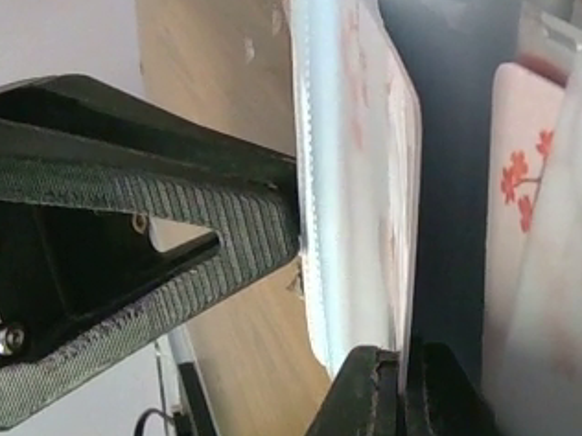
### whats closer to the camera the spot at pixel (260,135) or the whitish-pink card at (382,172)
The whitish-pink card at (382,172).

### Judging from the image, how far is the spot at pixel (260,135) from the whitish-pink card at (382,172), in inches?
My estimate is 4.8 in.

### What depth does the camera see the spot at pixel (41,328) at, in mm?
That's 165 mm.

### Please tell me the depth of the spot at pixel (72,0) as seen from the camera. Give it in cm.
It's 56.5 cm away.

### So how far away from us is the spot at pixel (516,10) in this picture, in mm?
I'd estimate 75 mm.

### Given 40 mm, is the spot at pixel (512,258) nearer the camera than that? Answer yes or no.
no

